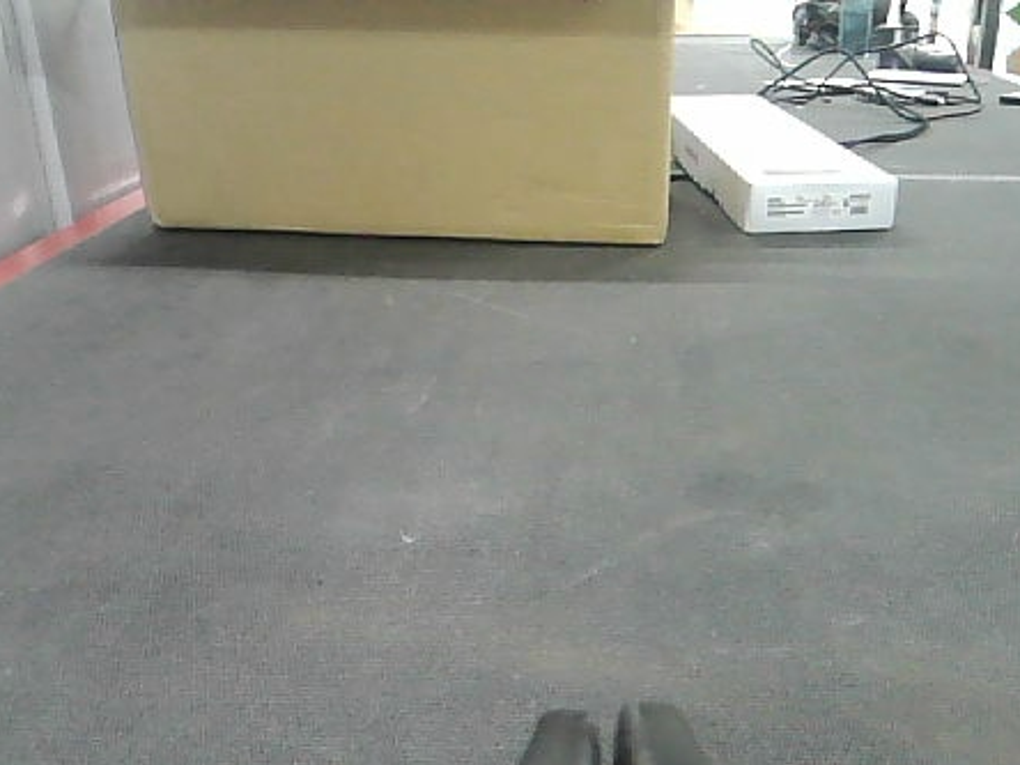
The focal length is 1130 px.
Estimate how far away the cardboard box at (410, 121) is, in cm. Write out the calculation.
True size ≈ 44.6 cm
Edge pixels: (134, 121), (667, 121)
Apparent size = 667 - 134 = 533 px
Depth = focal length × true size / apparent size = 1130 × 44.6 / 533 = 94.6 cm
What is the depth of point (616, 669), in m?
0.417
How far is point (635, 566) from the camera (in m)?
0.485
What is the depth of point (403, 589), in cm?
46.7
